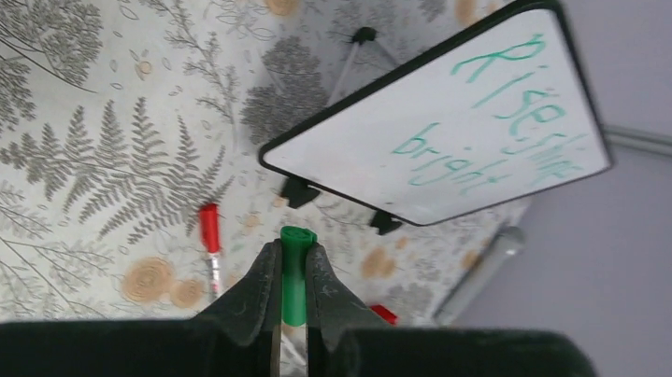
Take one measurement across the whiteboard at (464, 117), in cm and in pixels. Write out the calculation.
Physical span ≈ 21.2 cm
Edge pixels: (289, 175), (582, 78)
Span in the image = sqrt((582 - 289)^2 + (175 - 78)^2) = 309 px
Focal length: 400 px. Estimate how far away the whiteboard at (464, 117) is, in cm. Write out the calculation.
Distance = focal length * physical span / span in the image = 400 * 21.2 / 309 = 27.4 cm
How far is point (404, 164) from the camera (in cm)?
34.1
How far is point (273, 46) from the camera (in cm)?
30.7
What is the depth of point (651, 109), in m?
0.671
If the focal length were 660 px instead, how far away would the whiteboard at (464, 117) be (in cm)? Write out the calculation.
Distance = focal length * physical span / span in the image = 660 * 21.2 / 309 = 45.3 cm
